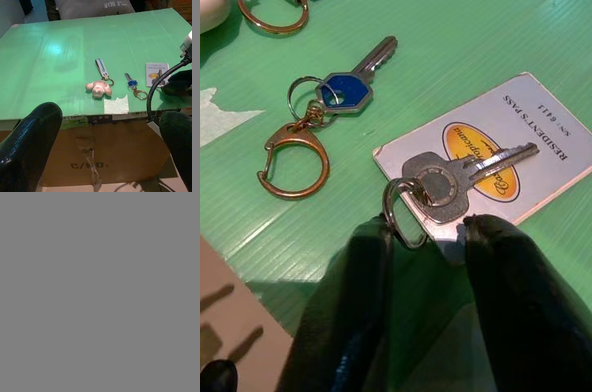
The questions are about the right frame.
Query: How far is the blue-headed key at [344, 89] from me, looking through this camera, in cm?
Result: 13.2
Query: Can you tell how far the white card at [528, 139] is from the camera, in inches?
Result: 5.1
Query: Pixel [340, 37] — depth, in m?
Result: 0.145
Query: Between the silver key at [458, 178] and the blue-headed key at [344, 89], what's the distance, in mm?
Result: 58
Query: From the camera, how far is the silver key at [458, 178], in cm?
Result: 11.9
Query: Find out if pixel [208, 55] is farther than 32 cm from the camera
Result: Nope.
